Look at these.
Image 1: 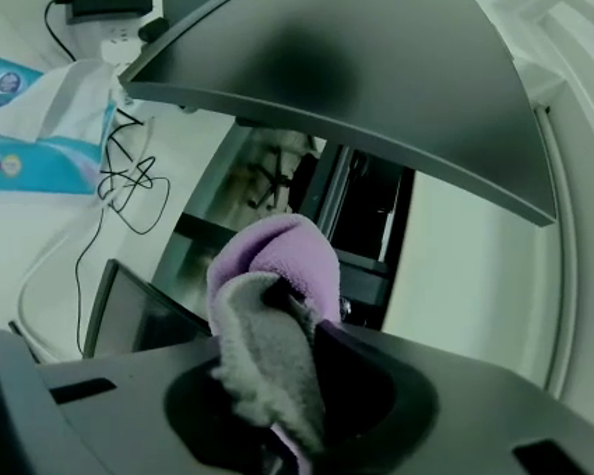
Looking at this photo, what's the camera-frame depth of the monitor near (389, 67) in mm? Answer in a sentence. I'd say 127 millimeters.
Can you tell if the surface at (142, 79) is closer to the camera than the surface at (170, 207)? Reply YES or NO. YES
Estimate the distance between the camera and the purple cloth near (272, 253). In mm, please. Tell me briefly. Roughly 121 millimeters from the viewpoint.
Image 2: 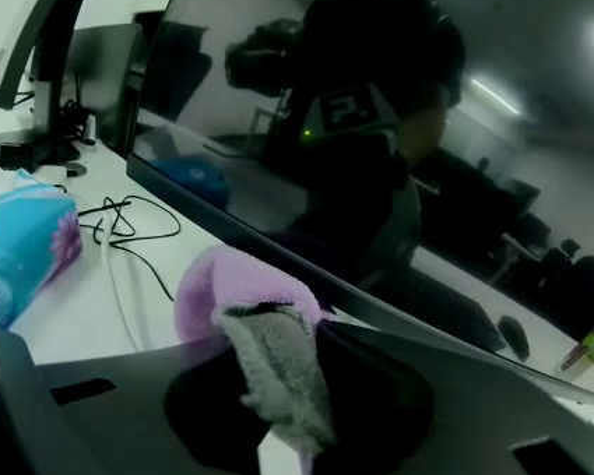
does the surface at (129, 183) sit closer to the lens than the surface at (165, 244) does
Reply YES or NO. NO
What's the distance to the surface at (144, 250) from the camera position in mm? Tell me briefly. 235 millimeters, roughly.
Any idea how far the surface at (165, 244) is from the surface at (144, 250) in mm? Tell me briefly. Somewhere around 28 millimeters.
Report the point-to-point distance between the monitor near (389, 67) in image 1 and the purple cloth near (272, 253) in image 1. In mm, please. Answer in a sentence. That's roughly 166 millimeters.
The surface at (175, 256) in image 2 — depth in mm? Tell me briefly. Maybe 250 millimeters.
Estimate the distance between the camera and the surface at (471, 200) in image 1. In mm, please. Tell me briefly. Somewhere near 527 millimeters.
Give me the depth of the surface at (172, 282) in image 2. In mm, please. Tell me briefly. Estimated at 223 millimeters.
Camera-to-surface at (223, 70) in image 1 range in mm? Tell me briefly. About 132 millimeters from the camera.
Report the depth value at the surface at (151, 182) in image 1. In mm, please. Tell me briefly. 293 millimeters from the camera.
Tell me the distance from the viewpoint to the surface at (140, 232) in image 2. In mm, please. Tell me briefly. Depth: 247 millimeters.
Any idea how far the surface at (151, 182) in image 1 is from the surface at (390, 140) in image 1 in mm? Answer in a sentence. They're about 341 millimeters apart.
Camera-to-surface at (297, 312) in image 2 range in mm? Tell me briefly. About 107 millimeters.
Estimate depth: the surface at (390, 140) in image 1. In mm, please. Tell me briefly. Approximately 109 millimeters.
